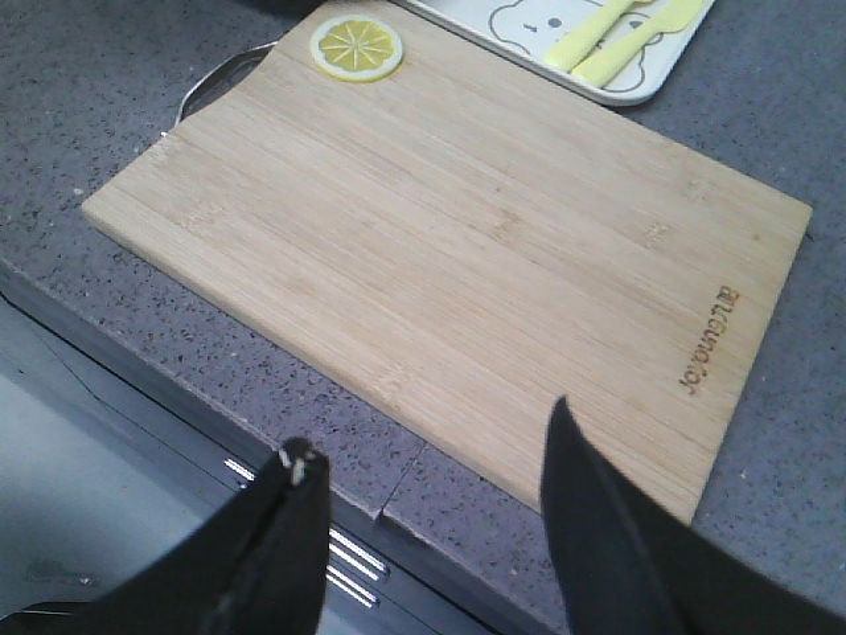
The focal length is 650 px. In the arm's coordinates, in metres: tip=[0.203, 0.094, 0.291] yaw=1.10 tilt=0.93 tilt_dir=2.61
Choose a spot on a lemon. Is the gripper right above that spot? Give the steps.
Lemon: pixel (353, 46)
Where the gripper would land: (400, 610)
Gap right in the image ~ -0.034 m
Gap up in the image ~ 0.317 m
Image right, in the arm's axes = (cos(yaw), sin(yaw)) = (cos(1.10), sin(1.10)) = (0.454, 0.891)
Image up, in the arm's axes = (-sin(yaw), cos(yaw)) = (-0.891, 0.454)
Move = gap right * image right + gap up * image up = -0.034 * (0.454, 0.891) + 0.317 * (-0.891, 0.454) = (-0.298, 0.114) m
Target = tip + move = (0.203, 0.094) + (-0.298, 0.114) = (-0.095, 0.208) m
Length of the move = sqrt((-0.298)**2 + 0.114**2) = 0.319 m
Lined up (within 0.02 m)? 0.319 >= 0.02, so no
